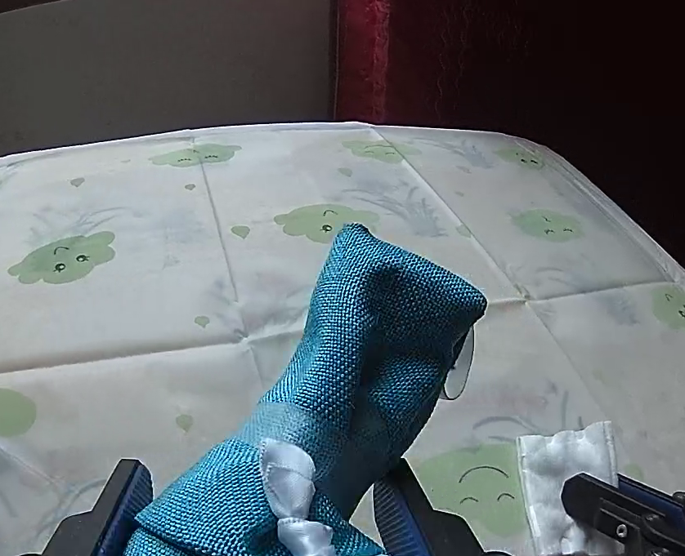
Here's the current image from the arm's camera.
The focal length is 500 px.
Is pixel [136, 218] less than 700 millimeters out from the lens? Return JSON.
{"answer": true}
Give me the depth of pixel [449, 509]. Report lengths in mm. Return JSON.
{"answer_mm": 181}
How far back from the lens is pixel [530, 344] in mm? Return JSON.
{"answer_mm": 266}
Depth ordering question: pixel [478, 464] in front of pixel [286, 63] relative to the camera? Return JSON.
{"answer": true}
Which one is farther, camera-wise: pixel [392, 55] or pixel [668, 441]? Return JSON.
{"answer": "pixel [392, 55]"}
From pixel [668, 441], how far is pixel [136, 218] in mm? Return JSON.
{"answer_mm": 345}
